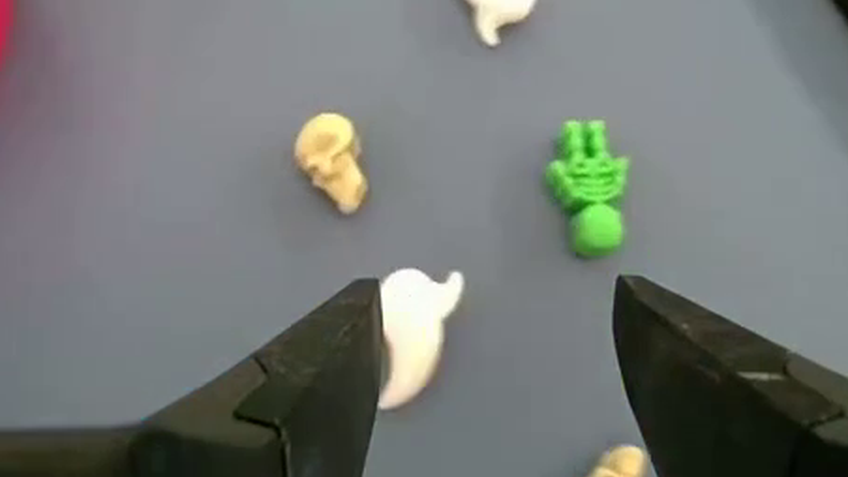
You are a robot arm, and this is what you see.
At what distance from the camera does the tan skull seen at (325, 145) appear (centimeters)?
14.8
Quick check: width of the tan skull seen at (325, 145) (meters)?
0.014
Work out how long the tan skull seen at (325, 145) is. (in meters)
0.023
